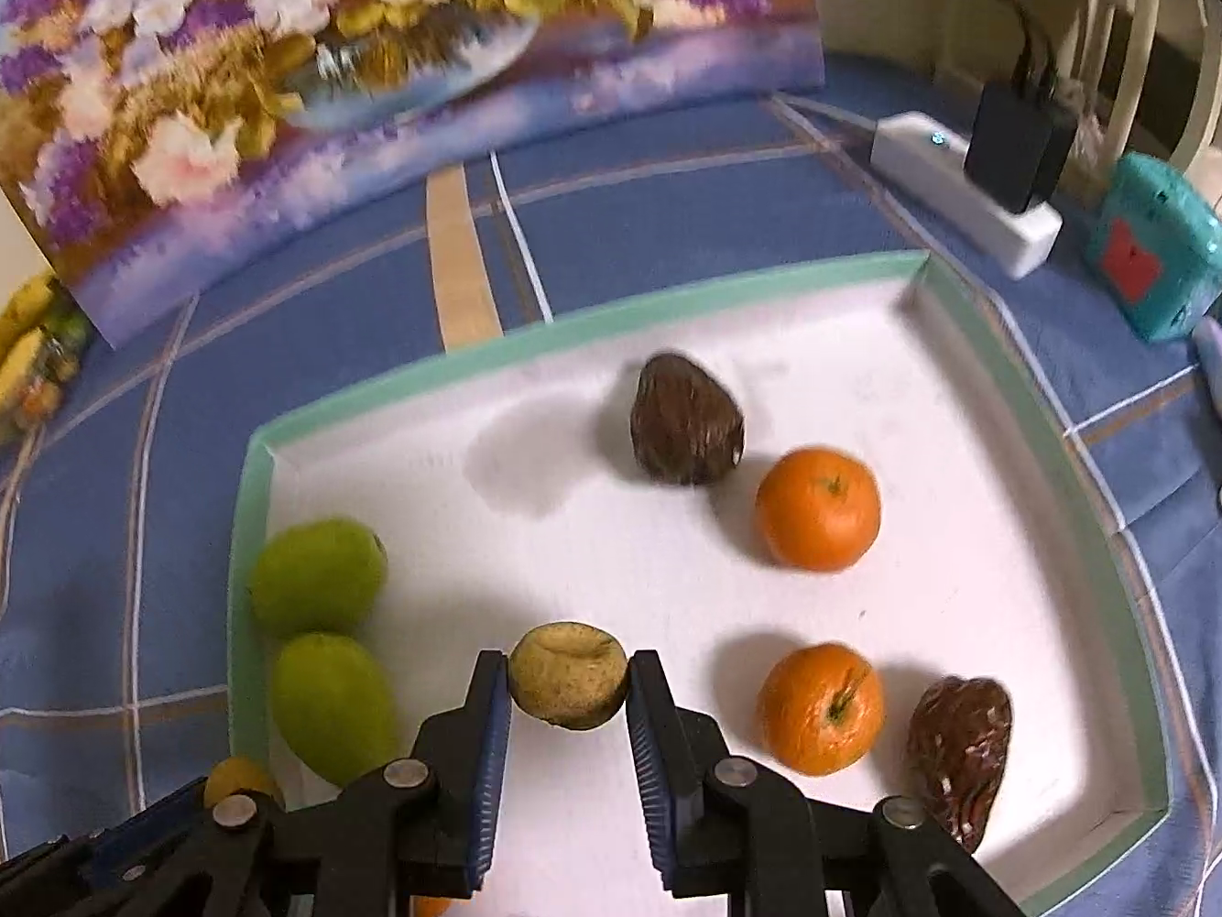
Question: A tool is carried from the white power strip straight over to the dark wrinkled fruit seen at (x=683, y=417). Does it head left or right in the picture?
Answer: left

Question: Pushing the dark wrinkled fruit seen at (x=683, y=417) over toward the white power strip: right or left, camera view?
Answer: right

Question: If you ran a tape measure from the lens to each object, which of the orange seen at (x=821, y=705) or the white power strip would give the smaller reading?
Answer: the orange

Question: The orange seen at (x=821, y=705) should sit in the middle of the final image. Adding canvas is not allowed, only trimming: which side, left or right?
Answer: left

